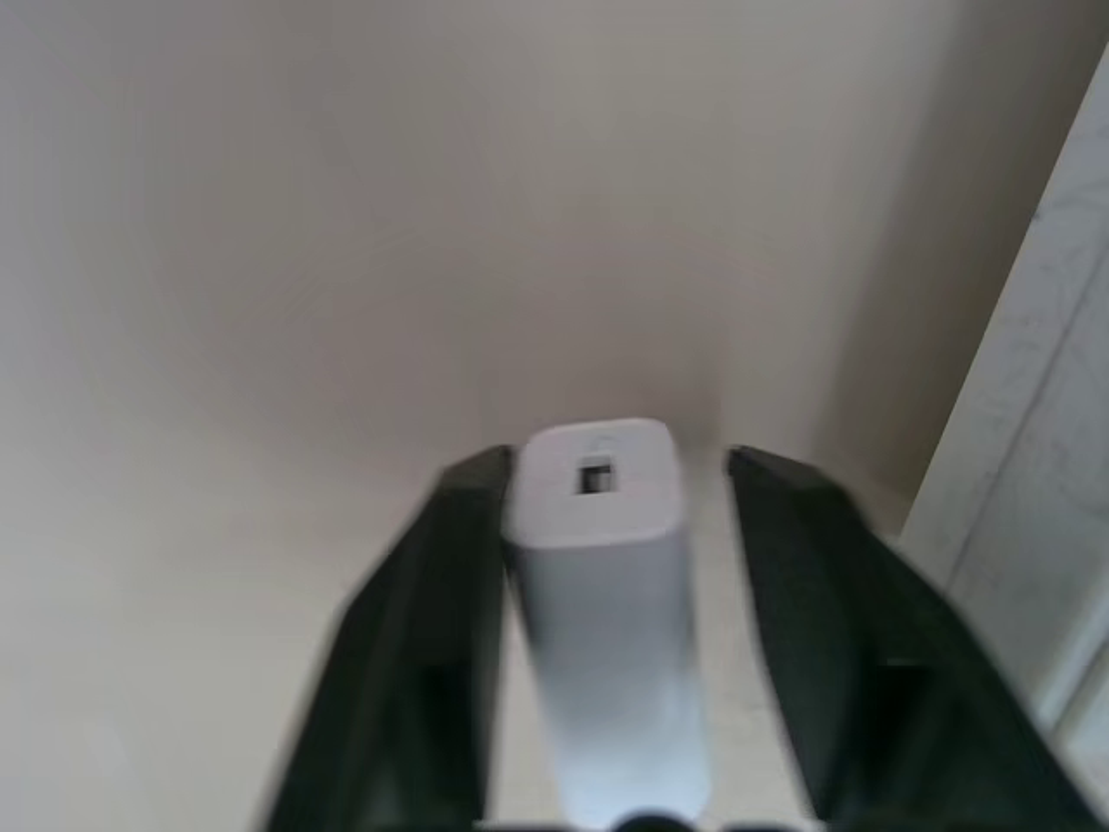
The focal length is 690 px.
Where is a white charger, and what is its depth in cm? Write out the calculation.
Position in the image: (603, 571)
Opposite edges: (526, 633), (693, 617)
Size in the image = sqrt((693 - 526)^2 + (633 - 617)^2) = 168 px
Actual size ≈ 2.2 cm
Depth = focal length * actual size / size in the image = 690 * 2.2 / 168 = 9.0 cm
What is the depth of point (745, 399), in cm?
10.7
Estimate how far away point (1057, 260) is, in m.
0.08
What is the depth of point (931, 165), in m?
0.09
